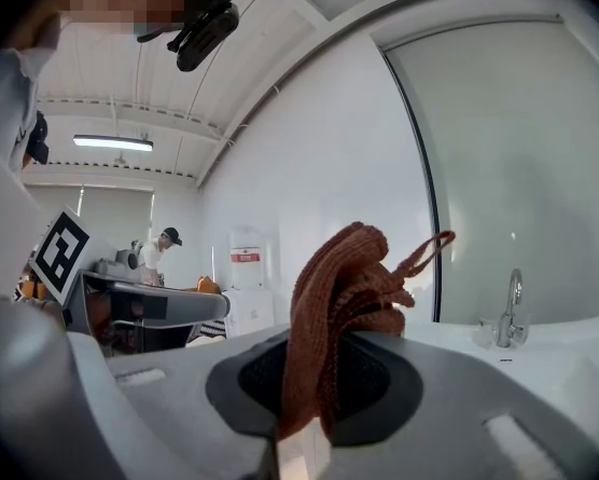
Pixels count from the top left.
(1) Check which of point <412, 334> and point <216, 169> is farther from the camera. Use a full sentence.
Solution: In terms of distance to the camera, between point <412, 334> and point <216, 169> the larger belongs to point <216, 169>.
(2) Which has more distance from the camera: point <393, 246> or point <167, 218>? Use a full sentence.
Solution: Of the two, point <167, 218> and point <393, 246>, the farther is point <167, 218>.
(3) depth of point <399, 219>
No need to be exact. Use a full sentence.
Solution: The estimated depth of point <399, 219> from the camera is 59 cm.
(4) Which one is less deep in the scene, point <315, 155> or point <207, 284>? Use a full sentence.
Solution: Depth-wise, of point <315, 155> and point <207, 284>, the nearer is point <315, 155>.
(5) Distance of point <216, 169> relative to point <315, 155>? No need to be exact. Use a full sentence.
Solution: The vector from point <315, 155> to point <216, 169> has a length of 250 cm.
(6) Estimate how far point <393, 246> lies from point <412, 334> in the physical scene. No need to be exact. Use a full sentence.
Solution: The vector from point <412, 334> to point <393, 246> has a length of 37 cm.
